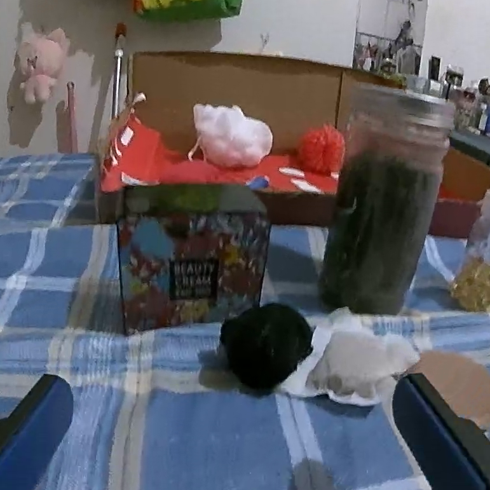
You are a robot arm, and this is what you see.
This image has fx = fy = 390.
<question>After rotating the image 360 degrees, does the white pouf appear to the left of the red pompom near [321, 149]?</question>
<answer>yes</answer>
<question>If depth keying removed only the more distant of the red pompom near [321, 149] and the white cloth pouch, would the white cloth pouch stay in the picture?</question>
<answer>yes</answer>
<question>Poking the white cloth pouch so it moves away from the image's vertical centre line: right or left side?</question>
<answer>left</answer>
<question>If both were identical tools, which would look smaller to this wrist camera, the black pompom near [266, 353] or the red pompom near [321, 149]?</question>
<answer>the red pompom</answer>
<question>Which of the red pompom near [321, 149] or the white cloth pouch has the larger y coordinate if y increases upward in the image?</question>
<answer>the red pompom</answer>
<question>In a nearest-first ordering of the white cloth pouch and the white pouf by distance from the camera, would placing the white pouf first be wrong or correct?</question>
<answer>wrong</answer>
